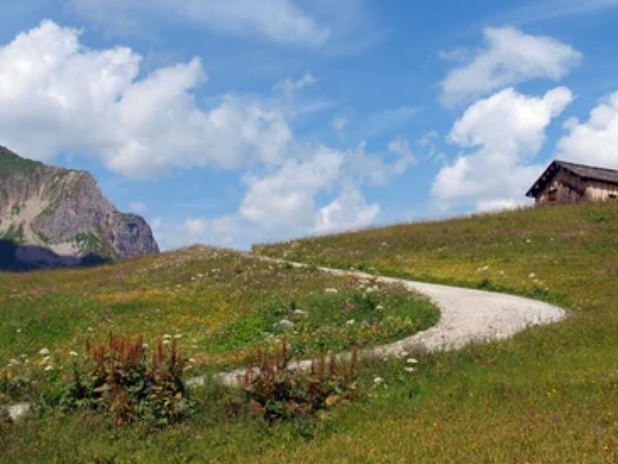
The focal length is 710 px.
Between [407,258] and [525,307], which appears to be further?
[407,258]

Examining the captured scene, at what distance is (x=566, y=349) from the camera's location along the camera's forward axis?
18.2 meters

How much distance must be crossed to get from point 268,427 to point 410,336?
10652 millimetres

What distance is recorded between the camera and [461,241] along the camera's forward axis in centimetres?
4886

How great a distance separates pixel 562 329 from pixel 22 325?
59.0ft

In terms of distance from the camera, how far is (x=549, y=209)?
56887 mm

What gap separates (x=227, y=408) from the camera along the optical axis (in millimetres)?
13000

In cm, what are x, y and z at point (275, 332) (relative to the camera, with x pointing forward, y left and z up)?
(2312, 108, -325)

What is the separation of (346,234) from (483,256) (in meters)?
16.8

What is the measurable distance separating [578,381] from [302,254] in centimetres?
3550

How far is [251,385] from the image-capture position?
12.9 meters

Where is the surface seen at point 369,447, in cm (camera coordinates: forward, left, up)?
(1053, -90, -315)

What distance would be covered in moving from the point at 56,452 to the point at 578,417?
7.85 metres

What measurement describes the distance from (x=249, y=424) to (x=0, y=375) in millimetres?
8216

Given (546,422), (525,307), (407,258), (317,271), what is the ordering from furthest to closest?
1. (407,258)
2. (317,271)
3. (525,307)
4. (546,422)

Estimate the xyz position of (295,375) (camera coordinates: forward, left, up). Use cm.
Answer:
(1409, 26, -280)

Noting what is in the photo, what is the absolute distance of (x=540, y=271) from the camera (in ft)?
115

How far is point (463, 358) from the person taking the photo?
1755 cm

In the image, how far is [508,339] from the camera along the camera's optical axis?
1960 cm

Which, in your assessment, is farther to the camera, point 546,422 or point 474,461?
point 546,422

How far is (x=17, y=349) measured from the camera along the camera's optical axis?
2267cm

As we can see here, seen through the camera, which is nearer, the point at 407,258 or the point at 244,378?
the point at 244,378

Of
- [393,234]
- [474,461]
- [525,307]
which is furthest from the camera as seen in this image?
[393,234]
